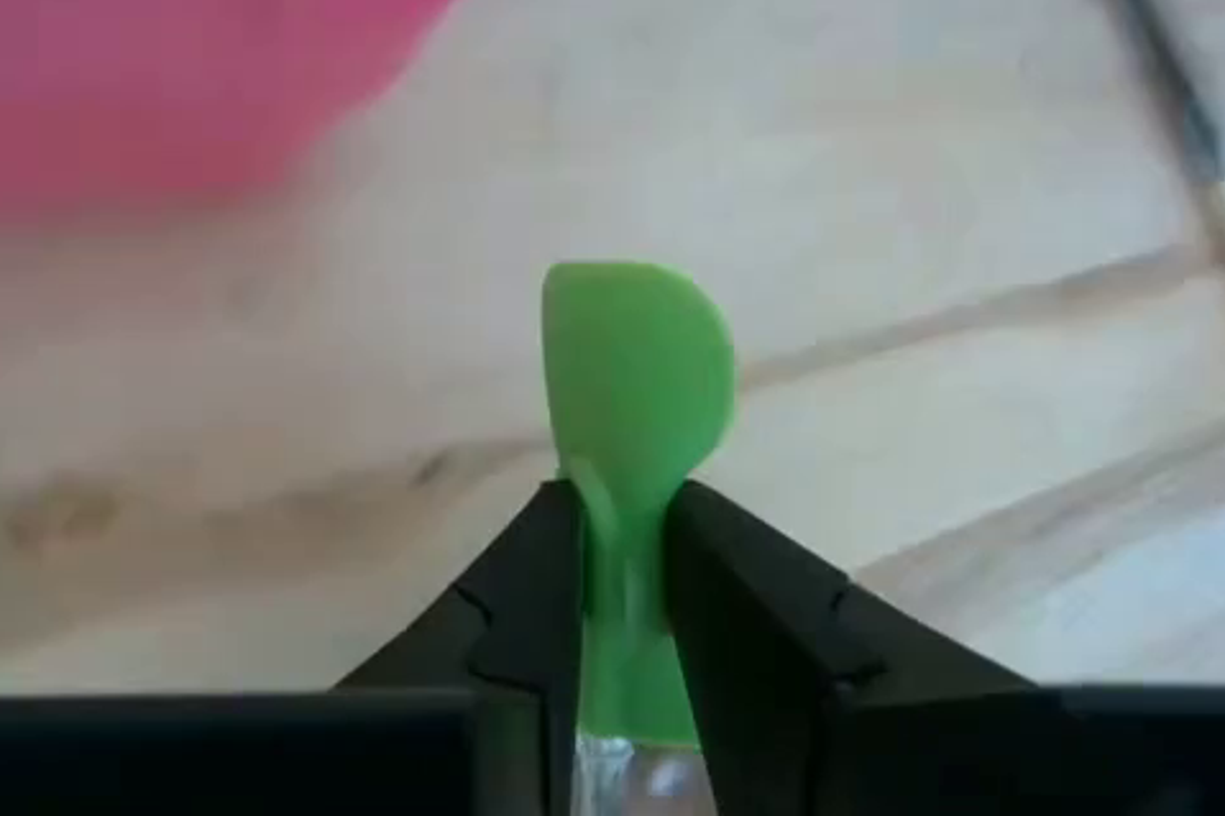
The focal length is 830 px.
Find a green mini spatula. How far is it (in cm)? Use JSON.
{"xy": [635, 333], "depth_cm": 10.2}
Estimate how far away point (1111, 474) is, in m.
0.206
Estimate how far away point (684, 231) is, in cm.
16.8
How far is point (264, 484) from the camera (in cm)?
13.8
